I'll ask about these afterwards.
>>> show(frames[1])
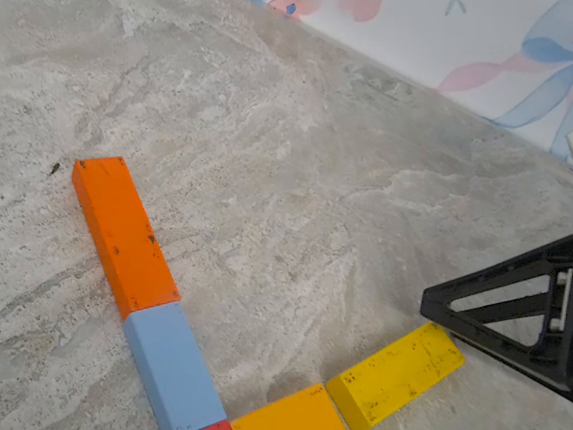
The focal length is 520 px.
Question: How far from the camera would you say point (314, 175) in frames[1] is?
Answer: 15.4 in

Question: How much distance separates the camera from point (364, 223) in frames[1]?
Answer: 15.3 in

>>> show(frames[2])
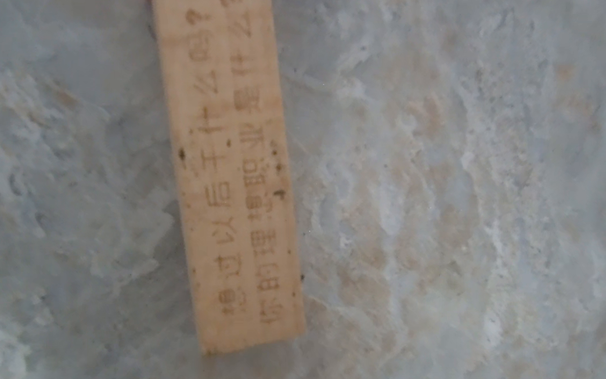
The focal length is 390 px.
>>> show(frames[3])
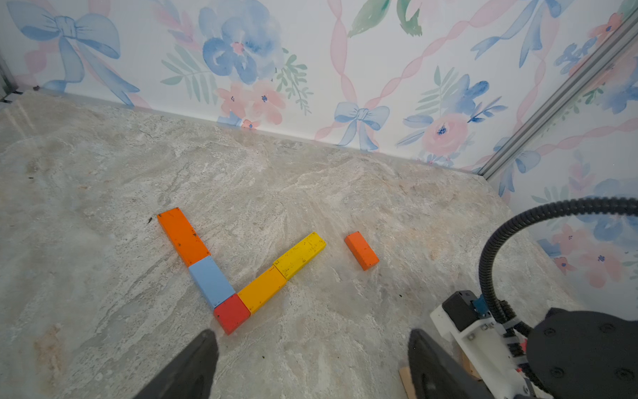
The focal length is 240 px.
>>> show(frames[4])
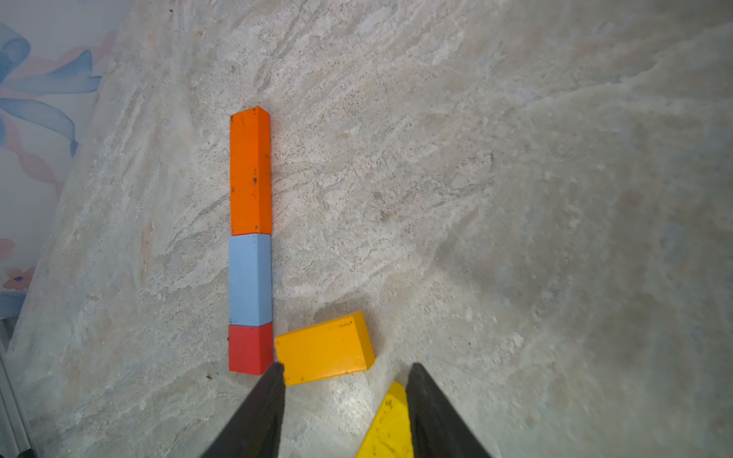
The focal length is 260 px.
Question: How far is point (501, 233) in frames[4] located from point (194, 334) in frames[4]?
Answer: 9.5 in

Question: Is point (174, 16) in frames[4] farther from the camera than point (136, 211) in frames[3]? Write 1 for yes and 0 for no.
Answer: 0

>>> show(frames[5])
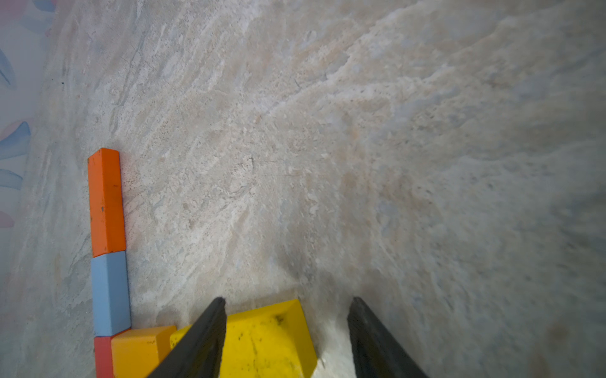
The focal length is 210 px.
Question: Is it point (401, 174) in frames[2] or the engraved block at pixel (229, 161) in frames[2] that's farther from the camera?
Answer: Point (401, 174) in frames[2]

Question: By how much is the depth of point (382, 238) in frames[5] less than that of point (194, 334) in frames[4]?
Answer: 4.7 in

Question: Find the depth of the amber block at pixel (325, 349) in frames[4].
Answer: 6.2 in

